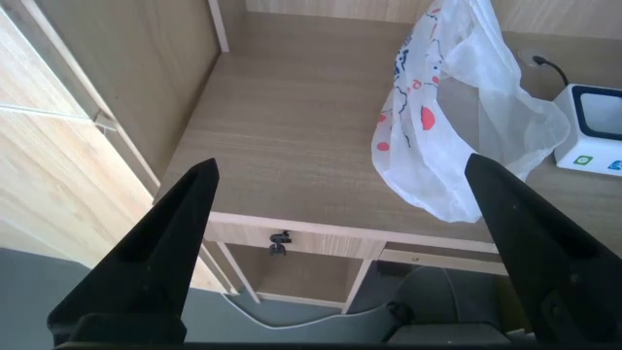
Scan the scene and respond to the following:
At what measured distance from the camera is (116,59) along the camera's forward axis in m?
0.342

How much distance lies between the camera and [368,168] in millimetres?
433

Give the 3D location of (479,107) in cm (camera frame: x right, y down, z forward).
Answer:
(26.1, -11.3, 48.7)

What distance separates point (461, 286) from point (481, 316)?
97 mm

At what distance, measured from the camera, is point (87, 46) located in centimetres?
30.6

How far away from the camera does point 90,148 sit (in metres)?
0.383

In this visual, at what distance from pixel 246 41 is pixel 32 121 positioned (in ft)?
1.166

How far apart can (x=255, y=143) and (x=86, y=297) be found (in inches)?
15.54

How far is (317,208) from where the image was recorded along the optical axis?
0.398m

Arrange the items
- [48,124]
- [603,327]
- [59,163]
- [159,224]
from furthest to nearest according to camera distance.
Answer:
[59,163] → [48,124] → [159,224] → [603,327]

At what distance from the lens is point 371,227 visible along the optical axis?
0.385 meters

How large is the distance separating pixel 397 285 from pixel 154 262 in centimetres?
102.8

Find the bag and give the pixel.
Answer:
(457,126)

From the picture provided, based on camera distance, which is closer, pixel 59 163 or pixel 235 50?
pixel 59 163

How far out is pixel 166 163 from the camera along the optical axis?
470 mm

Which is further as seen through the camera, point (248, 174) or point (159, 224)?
point (248, 174)

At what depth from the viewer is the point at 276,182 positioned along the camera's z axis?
1.376 ft

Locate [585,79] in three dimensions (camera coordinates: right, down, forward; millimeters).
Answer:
(474, -176, 544)
